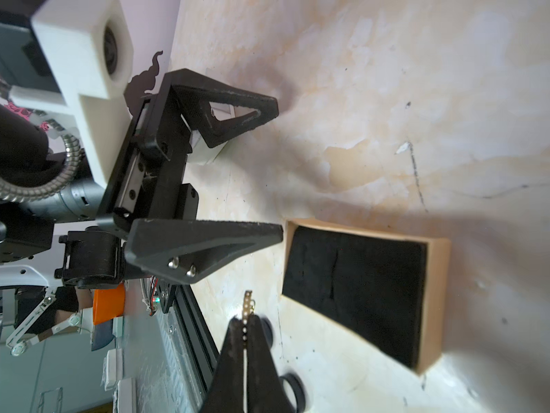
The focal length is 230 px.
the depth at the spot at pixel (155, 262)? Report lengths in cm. 11.6 cm.
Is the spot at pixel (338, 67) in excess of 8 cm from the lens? Yes.
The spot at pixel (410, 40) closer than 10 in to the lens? Yes.
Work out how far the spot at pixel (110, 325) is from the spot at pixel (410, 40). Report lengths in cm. 96.2 cm.
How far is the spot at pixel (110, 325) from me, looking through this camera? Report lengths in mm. 714 mm.
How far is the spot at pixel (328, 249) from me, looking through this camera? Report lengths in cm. 13.2 cm.
